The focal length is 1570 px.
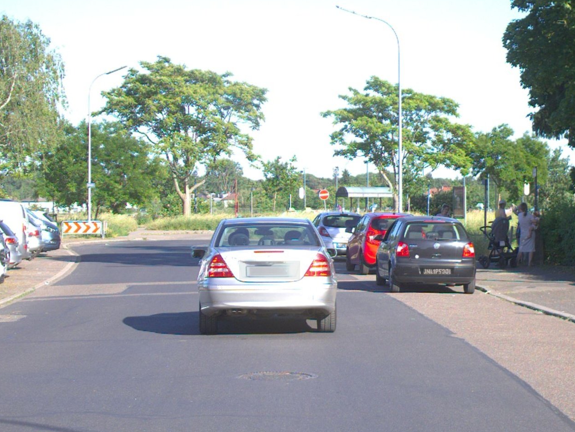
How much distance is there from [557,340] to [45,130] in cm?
6287

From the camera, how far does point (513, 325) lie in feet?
70.0

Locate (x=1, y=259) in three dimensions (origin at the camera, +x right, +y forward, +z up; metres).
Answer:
(-5.28, 29.08, -0.81)

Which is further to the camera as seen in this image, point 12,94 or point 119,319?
point 12,94

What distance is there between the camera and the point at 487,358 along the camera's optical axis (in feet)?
53.0

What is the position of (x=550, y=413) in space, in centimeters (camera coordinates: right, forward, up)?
(199, 1181, -149)

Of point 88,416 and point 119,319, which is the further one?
point 119,319

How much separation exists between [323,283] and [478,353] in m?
2.19

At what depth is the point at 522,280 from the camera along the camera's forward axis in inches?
1295

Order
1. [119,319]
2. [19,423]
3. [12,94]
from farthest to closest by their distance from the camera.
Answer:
[12,94]
[119,319]
[19,423]

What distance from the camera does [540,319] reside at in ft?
74.5

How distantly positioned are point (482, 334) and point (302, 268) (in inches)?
113

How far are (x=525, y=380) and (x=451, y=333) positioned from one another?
561 centimetres

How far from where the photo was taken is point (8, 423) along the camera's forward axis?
1135 centimetres

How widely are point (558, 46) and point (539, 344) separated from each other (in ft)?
56.5

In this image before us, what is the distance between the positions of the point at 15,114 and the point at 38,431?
70027mm

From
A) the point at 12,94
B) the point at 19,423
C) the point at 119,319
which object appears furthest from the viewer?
the point at 12,94

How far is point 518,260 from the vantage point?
38627 mm

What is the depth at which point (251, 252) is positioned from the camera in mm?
18103

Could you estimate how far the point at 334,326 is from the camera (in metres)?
18.8

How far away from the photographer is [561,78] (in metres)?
35.4

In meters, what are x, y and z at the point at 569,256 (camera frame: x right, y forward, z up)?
(7.02, 38.84, -1.00)

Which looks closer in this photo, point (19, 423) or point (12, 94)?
point (19, 423)
